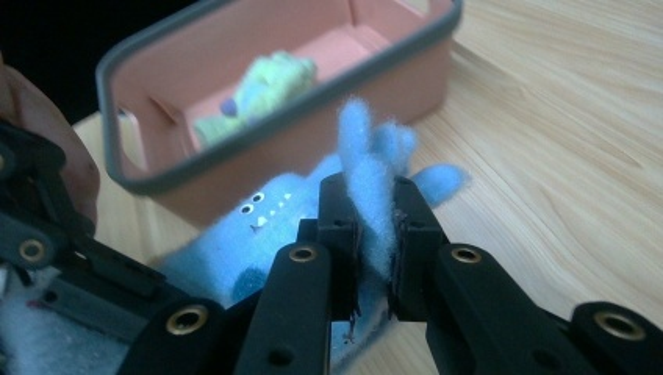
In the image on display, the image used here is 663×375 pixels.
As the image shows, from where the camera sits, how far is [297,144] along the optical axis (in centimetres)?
23.8

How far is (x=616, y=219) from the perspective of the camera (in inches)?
8.23

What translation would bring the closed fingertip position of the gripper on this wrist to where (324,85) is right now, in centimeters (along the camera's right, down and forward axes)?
(-1.3, -7.0, 9.8)

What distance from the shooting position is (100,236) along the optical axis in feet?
0.994

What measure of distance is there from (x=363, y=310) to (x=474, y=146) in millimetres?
214

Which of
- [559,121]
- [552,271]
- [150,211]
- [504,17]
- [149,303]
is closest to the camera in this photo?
[149,303]

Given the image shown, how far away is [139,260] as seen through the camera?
27.9cm

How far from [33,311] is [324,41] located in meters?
0.358

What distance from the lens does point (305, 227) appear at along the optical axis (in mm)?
86

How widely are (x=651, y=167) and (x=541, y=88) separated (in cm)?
9.6

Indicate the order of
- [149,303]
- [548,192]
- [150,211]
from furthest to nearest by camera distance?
1. [150,211]
2. [548,192]
3. [149,303]

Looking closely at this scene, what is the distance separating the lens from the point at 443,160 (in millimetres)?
263

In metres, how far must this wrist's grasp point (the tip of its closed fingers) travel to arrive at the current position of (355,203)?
0.022

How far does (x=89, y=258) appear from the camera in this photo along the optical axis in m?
0.076

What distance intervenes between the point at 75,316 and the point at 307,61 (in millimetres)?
240

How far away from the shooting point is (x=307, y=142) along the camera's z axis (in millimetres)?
241

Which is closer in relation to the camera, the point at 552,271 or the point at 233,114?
the point at 552,271

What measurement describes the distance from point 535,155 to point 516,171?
0.020 meters

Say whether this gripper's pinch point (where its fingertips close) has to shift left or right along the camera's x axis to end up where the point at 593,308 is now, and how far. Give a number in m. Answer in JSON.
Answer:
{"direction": "right", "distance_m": 0.034}

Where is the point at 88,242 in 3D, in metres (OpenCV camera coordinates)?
(-0.056, 0.013, 0.078)

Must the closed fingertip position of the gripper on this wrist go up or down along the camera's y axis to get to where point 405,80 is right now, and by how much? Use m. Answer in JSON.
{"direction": "up", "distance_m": 0.083}

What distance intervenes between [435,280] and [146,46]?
34.9 cm

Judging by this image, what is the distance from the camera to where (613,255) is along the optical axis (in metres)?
0.198

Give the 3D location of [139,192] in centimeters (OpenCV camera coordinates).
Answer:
(-11.8, 0.4, 20.8)

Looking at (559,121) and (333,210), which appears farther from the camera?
(559,121)

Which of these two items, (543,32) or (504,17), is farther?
(504,17)

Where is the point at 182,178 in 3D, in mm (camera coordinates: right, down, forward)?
(-91, -5, 208)
